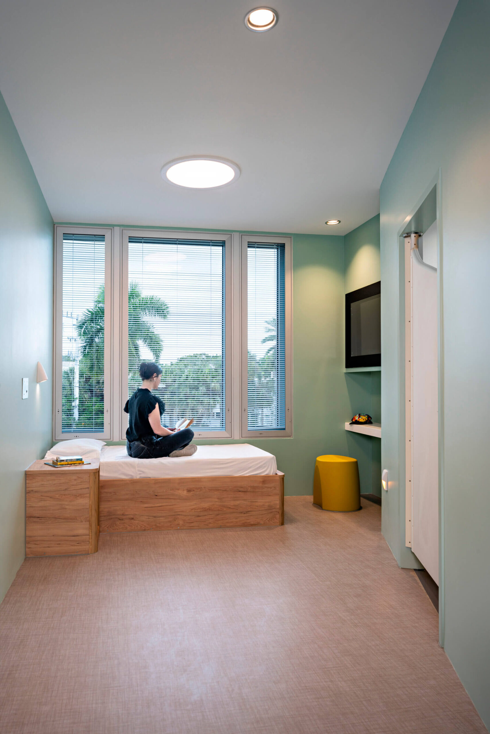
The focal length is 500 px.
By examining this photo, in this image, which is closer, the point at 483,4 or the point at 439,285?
the point at 483,4

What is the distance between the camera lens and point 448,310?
2148 mm

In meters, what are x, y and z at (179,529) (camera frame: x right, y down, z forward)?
(-0.52, 1.30, 3.97)

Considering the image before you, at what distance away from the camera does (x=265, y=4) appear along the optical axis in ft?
6.73

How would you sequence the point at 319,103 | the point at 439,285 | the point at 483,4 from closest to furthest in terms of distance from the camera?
the point at 483,4, the point at 439,285, the point at 319,103

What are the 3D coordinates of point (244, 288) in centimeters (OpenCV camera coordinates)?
(-1, -80, 515)

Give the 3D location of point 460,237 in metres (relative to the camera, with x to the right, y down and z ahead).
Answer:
(0.87, -0.52, 2.02)

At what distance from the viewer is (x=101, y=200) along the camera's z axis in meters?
4.27

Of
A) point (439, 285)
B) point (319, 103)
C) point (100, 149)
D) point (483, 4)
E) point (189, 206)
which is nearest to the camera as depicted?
point (483, 4)

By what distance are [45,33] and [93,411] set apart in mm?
3330

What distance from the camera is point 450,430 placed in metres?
2.15

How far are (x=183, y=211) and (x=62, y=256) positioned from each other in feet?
4.26

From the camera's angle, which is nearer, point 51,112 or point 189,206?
point 51,112

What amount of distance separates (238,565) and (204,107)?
9.14 feet

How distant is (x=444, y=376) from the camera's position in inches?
87.6

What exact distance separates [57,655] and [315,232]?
435 cm

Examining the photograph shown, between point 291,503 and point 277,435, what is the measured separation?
69 cm

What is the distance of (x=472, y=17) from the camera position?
192 cm

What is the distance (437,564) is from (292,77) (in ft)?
8.87

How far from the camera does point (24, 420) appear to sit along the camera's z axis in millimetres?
3367

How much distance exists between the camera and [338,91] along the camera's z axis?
8.86 feet

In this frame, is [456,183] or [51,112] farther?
[51,112]

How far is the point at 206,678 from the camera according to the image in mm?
2004
